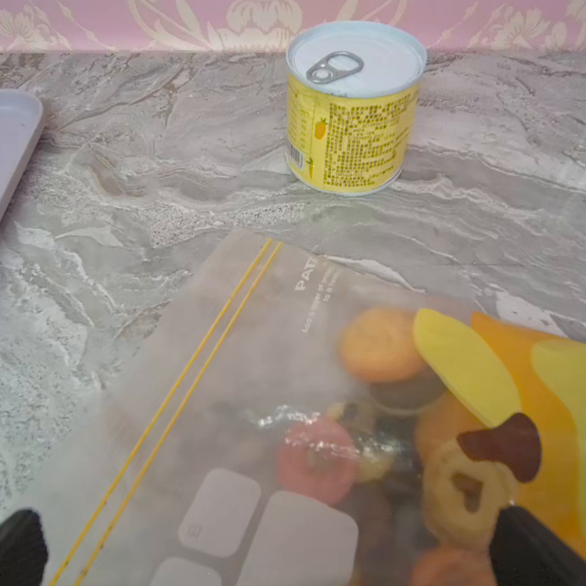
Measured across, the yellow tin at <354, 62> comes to 3 inches.
